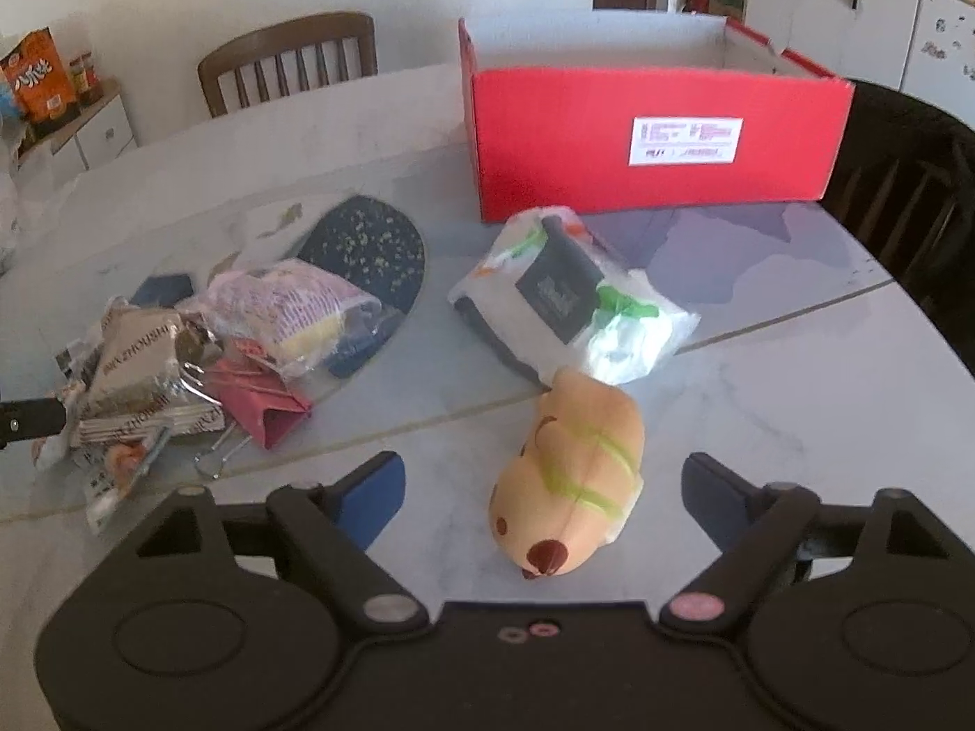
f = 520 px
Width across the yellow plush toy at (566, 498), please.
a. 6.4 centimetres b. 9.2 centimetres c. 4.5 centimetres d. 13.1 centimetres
c
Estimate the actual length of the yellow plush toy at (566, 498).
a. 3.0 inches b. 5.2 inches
a
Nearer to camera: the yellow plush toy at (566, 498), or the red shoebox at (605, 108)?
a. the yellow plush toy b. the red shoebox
a
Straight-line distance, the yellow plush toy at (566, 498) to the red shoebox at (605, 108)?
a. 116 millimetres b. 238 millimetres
b
